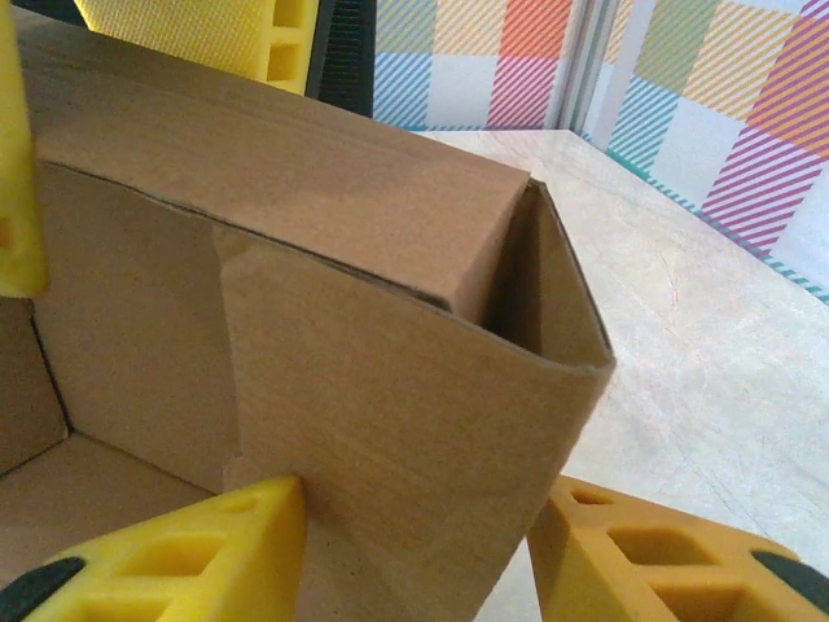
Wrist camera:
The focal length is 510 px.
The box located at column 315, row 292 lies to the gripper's left.
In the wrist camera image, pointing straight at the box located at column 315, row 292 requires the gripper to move up.
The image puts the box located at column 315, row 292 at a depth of 66 mm.
